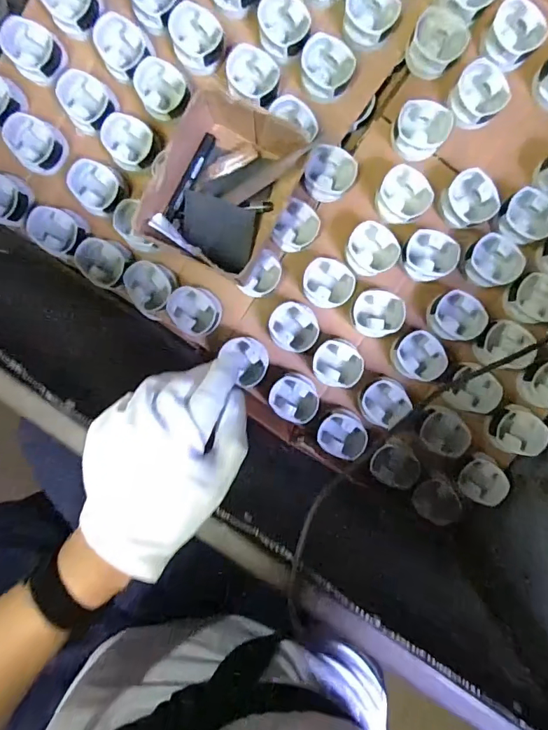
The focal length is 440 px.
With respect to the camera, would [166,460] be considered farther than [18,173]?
No

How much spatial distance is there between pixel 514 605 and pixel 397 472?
8.62 inches

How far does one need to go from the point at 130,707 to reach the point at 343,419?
45.1 centimetres

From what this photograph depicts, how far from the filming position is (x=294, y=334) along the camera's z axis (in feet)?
2.255

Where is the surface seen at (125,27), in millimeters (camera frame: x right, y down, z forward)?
(-213, -484, 631)

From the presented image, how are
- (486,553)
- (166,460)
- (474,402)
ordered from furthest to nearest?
1. (474,402)
2. (486,553)
3. (166,460)

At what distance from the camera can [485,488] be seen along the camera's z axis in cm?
67.9

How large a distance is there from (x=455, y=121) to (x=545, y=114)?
147 mm

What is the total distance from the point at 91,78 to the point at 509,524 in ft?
2.903

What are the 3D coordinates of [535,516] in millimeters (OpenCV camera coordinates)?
(367, 214, 618)

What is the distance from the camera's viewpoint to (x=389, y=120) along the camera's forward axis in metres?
0.670

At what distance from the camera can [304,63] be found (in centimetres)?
63.3

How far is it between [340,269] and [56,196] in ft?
1.628

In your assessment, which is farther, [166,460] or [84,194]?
[84,194]

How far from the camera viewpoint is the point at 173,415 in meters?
0.294

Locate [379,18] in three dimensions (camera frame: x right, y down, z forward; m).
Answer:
(0.150, -0.493, 0.628)

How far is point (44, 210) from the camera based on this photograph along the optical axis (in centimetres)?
67.6

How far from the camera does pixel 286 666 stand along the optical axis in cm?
37.2

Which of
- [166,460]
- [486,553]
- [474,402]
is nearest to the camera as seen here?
[166,460]

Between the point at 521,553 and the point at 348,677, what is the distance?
1.044 feet

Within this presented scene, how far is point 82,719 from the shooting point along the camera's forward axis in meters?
0.342

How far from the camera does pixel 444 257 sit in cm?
66.6

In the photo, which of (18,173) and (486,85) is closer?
(486,85)
